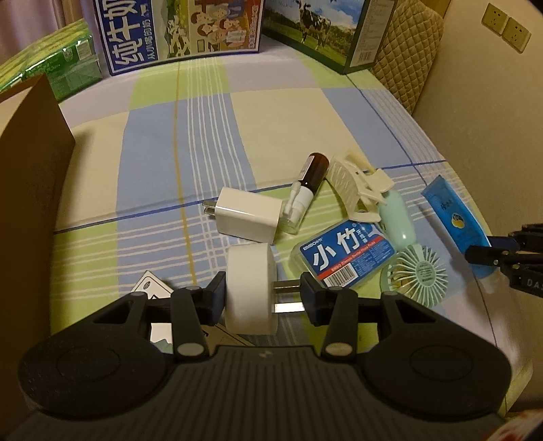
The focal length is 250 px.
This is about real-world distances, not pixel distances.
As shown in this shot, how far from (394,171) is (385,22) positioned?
0.315 metres

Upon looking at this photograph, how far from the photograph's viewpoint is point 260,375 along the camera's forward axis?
51mm

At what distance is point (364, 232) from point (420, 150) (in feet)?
0.724

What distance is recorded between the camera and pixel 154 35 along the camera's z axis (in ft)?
1.013

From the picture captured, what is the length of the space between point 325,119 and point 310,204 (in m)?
0.144

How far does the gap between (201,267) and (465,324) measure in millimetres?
283

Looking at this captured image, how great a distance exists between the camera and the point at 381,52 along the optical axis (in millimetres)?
543

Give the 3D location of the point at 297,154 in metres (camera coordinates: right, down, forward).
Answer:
(0.036, -0.069, 0.282)

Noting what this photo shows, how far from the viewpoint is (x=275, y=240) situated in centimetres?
22.7

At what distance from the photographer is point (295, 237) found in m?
0.231

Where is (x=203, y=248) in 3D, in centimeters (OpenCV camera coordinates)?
(-5.5, 3.0, 21.5)

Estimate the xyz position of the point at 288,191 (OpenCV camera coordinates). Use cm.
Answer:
(2.4, -2.3, 25.5)

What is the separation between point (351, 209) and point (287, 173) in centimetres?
8.5

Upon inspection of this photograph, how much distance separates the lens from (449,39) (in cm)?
52.1

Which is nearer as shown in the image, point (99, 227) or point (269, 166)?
point (99, 227)

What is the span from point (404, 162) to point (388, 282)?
18.5 centimetres

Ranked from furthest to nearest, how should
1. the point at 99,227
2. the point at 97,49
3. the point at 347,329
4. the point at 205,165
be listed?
the point at 97,49 → the point at 205,165 → the point at 99,227 → the point at 347,329

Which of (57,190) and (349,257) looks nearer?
(349,257)

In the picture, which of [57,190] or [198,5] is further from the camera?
[198,5]

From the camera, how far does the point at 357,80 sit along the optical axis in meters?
0.395

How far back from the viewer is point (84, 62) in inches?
11.04

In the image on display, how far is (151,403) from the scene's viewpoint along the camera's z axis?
0.039m

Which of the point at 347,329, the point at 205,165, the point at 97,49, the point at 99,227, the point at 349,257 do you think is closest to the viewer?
the point at 347,329
